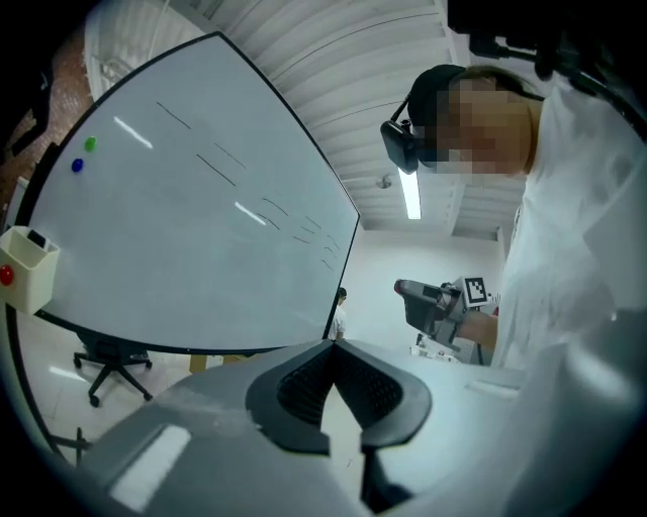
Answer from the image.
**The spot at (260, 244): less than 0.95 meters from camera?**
Yes

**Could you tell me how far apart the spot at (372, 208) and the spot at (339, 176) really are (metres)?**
Approximately 0.975 meters

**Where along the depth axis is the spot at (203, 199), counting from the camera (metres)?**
Approximately 0.322 meters

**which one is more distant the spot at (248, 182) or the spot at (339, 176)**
The spot at (339, 176)

